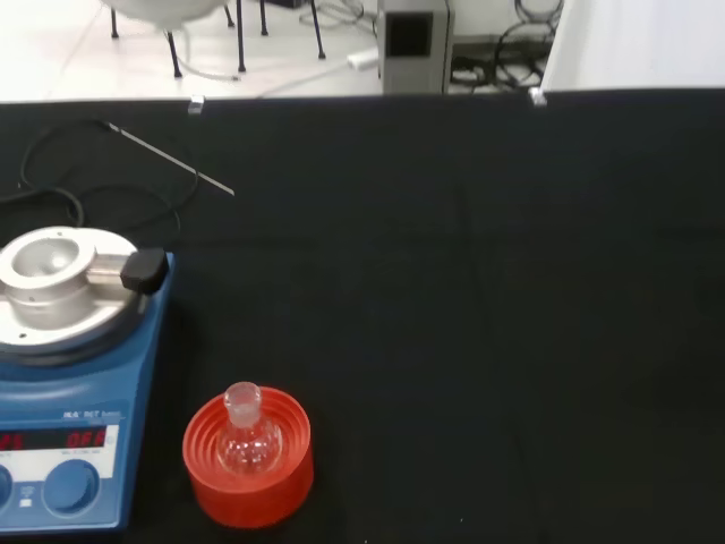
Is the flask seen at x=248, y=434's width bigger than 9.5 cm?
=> nope
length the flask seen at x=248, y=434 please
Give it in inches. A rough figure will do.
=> 3 in
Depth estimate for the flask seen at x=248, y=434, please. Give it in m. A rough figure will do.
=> 0.51 m
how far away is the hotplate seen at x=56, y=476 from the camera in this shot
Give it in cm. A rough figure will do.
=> 49 cm
